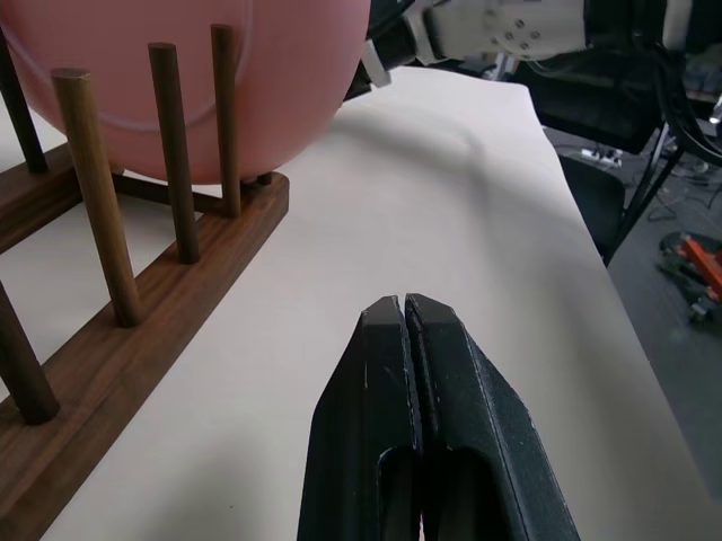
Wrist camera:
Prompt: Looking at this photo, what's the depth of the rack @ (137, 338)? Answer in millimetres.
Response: 139 millimetres

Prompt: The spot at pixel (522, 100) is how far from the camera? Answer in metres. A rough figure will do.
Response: 0.54 metres

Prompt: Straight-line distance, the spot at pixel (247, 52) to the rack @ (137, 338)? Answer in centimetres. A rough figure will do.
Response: 11 centimetres

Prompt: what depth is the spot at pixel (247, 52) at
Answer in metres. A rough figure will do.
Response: 0.16 metres

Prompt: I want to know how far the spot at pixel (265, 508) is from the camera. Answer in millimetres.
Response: 123 millimetres

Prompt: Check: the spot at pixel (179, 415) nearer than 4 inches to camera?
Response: no

